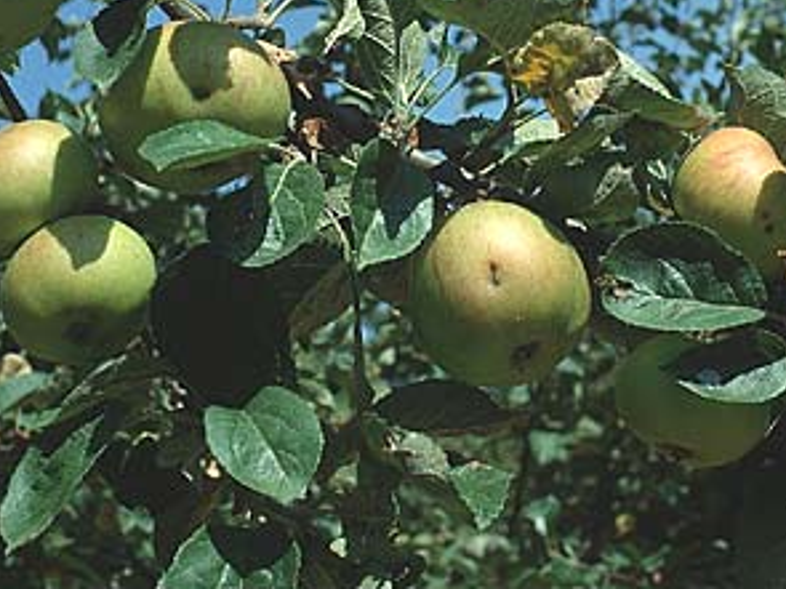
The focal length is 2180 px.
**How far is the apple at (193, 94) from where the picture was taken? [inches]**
The depth is 33.5 in.

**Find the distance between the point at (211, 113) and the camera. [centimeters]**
85.1 cm, roughly.

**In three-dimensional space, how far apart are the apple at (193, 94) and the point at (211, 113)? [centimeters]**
About 1.0 cm apart.

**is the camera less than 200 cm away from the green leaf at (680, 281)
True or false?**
true

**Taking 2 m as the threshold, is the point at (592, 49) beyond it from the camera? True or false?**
false

